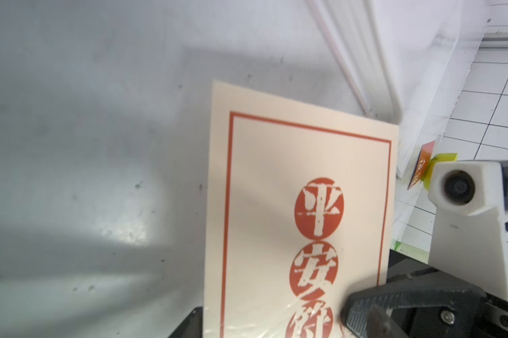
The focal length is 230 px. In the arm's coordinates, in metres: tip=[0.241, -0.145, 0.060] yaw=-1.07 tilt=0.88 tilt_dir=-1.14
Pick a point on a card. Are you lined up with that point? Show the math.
Card: pixel (301, 162)
Where the gripper would land if lowered straight down: (269, 307)
Offset right in the picture ≈ 0.030 m
Offset up in the picture ≈ 0.052 m
Picture right, in the arm's axes = (cos(yaw), sin(yaw)) = (cos(-1.07), sin(-1.07)) = (0.480, -0.877)
Picture up, in the arm's axes = (-sin(yaw), cos(yaw)) = (0.877, 0.480)
Move = offset right × picture right + offset up × picture up = 0.030 × (0.480, -0.877) + 0.052 × (0.877, 0.480) = (0.060, -0.001) m
Target = tip + move = (0.241, -0.145) + (0.060, -0.001) = (0.301, -0.146) m
Distance to move = √(0.060² + (-0.001)²) = 0.060 m
Lined up (within 0.02 m)? 0.060 ≥ 0.02, so no
